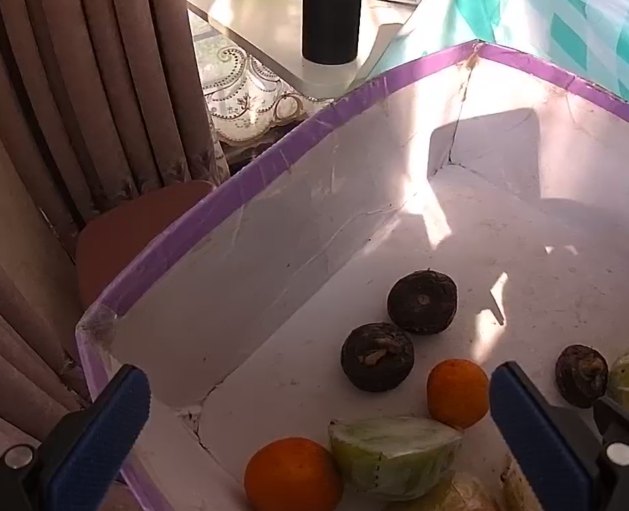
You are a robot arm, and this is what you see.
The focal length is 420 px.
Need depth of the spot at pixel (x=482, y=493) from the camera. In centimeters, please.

16.3 centimeters

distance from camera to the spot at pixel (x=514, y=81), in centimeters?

25.6 centimeters

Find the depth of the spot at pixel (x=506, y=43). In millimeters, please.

287 millimeters

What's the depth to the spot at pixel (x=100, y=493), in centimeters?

7.0 centimeters

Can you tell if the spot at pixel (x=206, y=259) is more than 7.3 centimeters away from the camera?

yep

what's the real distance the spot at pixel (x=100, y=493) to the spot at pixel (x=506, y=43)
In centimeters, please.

37.6 centimeters

